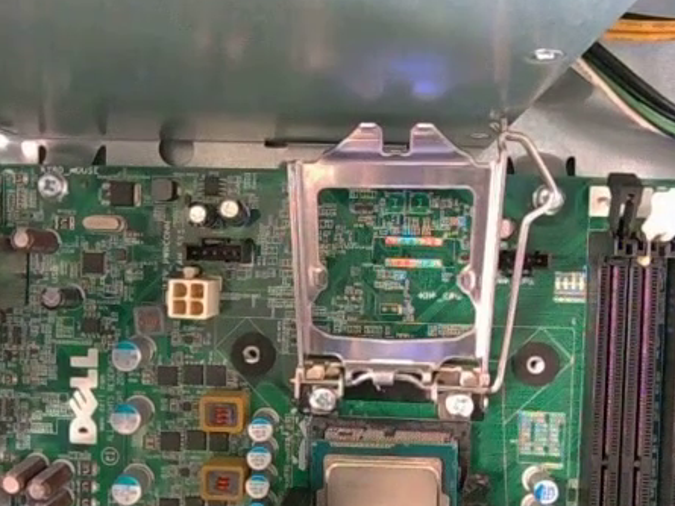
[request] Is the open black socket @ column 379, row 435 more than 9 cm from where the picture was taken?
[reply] Yes
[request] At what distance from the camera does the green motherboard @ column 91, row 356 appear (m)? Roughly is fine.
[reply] ~0.16 m
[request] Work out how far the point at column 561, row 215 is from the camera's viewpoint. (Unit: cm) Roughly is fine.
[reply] ~15 cm
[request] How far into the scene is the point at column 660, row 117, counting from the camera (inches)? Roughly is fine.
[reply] ~6 in
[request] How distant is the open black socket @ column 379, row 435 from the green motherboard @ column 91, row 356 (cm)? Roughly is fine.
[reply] ~8 cm
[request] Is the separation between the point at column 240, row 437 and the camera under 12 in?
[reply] Yes
